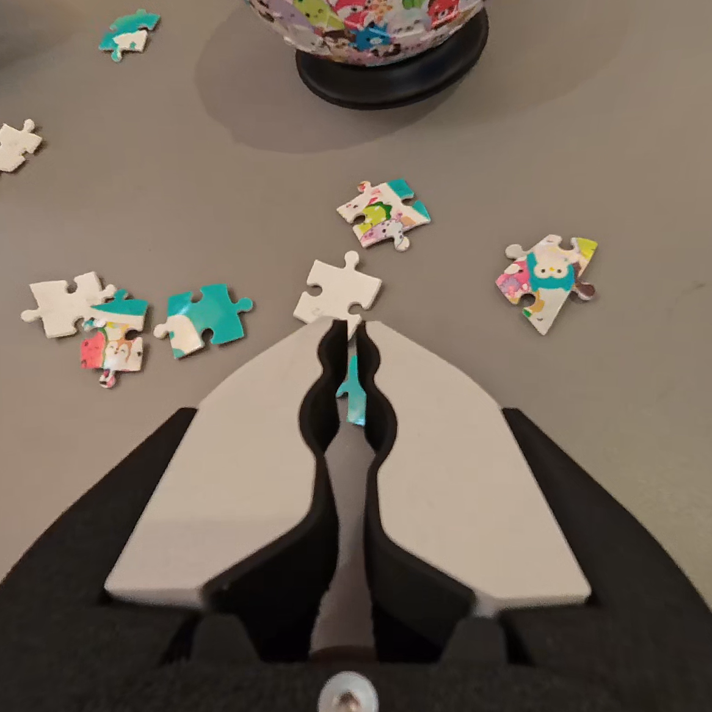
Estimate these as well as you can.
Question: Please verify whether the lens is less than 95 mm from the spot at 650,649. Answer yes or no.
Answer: Yes.

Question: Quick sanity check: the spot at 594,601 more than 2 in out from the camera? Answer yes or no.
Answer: Yes.

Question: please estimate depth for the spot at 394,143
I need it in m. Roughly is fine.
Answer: About 0.21 m.

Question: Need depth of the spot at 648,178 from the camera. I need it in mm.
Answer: About 184 mm.

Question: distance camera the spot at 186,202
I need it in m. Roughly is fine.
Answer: About 0.22 m.

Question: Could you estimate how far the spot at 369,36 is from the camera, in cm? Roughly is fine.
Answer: About 18 cm.

